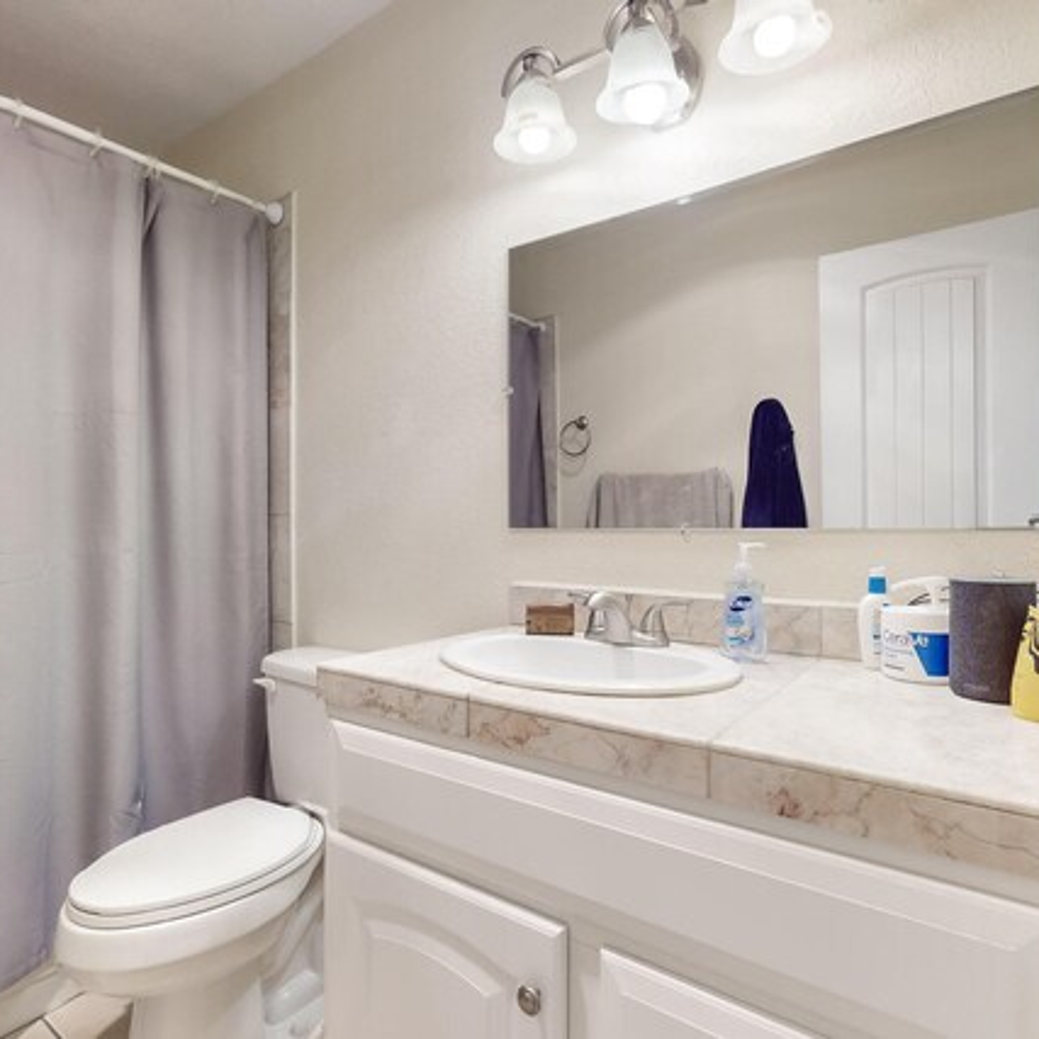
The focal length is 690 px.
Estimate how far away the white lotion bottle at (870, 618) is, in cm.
100.6
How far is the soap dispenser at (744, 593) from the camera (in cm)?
109.4
